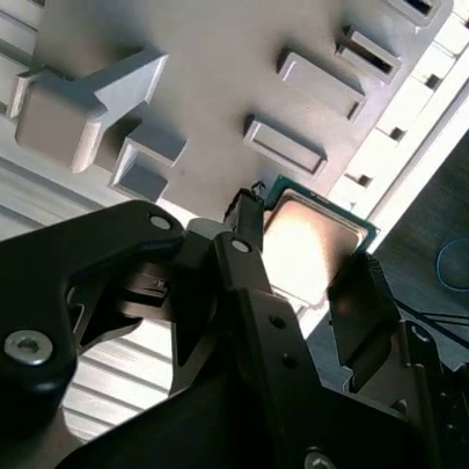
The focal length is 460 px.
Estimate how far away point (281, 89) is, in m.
0.300
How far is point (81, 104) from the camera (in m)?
0.176
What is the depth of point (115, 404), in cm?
47.5
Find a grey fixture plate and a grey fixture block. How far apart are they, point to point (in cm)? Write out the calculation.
Grey fixture plate: pixel (225, 46), depth ≈ 28.8 cm
Grey fixture block: pixel (298, 70), depth ≈ 28.4 cm
Gap in the image plane ≈ 4.9 cm
Depth gap = 28.8 - 28.4 = 0.4 cm
Straight-line distance = √(gap in the image plane² + depth gap²) = √(4.9² + 0.4²) = 4.9 cm
